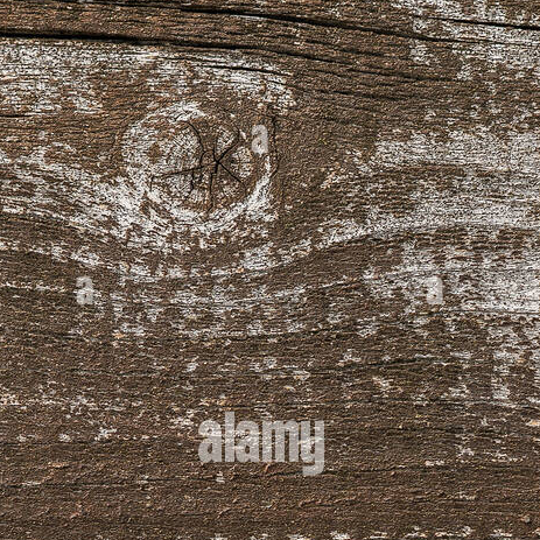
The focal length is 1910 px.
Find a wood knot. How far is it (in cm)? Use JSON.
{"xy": [201, 165], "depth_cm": 34.7}
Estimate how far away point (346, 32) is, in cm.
34.9
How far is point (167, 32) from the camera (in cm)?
34.7
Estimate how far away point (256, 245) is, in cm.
34.9
